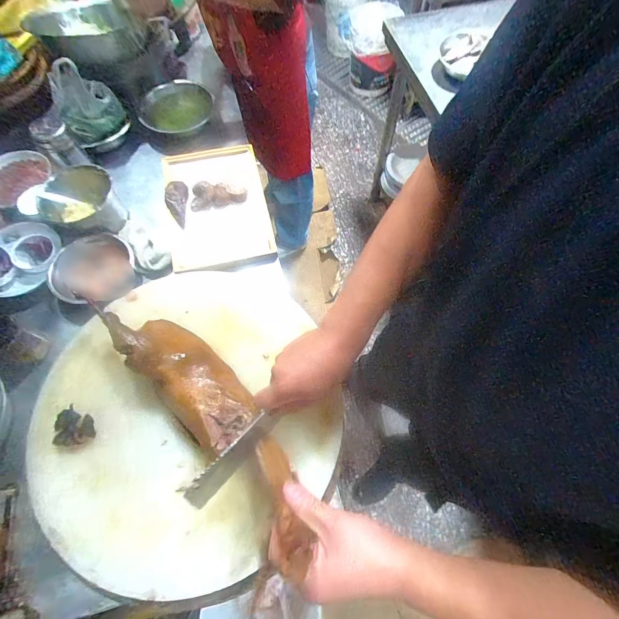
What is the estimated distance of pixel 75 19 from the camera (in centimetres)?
85.7

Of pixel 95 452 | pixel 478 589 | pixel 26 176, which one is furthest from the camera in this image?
pixel 26 176

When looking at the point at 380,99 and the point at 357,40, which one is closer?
the point at 357,40

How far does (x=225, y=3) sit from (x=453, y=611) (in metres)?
1.21

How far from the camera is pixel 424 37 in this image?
106.2 centimetres

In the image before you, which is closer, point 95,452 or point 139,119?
point 95,452

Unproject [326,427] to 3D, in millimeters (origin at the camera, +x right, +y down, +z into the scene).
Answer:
(25, 176, 504)

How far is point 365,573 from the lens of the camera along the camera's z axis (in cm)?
32.3

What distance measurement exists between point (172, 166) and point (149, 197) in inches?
3.71

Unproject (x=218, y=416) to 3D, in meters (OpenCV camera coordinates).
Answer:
(-0.126, 0.149, 0.469)

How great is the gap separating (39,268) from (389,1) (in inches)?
79.64

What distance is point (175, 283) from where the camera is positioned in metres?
0.60

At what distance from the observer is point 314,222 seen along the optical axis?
164.7 cm

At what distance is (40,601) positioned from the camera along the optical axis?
0.53 m

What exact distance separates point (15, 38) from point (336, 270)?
1.26 metres

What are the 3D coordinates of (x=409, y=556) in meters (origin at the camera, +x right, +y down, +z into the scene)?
(0.095, 0.235, 0.322)

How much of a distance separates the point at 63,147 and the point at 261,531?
0.87 metres

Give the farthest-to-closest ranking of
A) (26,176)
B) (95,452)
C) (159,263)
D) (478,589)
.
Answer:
(26,176) → (159,263) → (95,452) → (478,589)

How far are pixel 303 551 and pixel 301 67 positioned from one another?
140.8 centimetres

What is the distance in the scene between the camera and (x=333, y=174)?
177.5cm

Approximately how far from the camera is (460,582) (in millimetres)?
299

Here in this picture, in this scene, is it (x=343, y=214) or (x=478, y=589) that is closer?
(x=478, y=589)

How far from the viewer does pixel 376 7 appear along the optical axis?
171.7 cm
